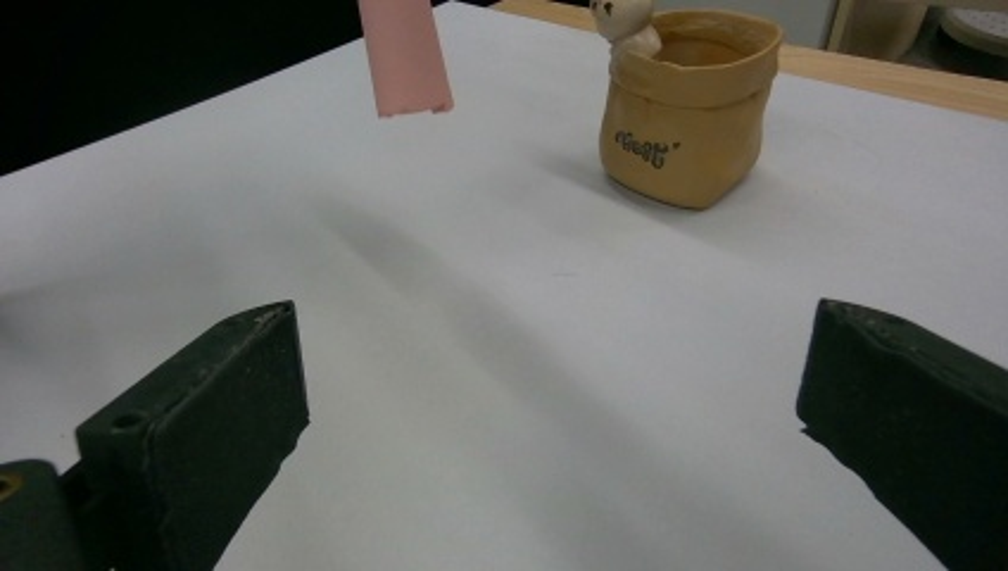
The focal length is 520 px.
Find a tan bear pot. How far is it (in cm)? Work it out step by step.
Pixel: (681, 136)
Edge pixels: (609, 89), (761, 120)
Span in pixels = √((761 - 609)² + (120 - 89)²) = 155 px
Actual span ≈ 7.4 cm
Depth = focal length · actual span / span in pixels = 520 · 7.4 / 155 = 24.8 cm
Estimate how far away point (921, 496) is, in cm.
7.1
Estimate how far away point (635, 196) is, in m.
0.290
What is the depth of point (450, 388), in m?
0.214
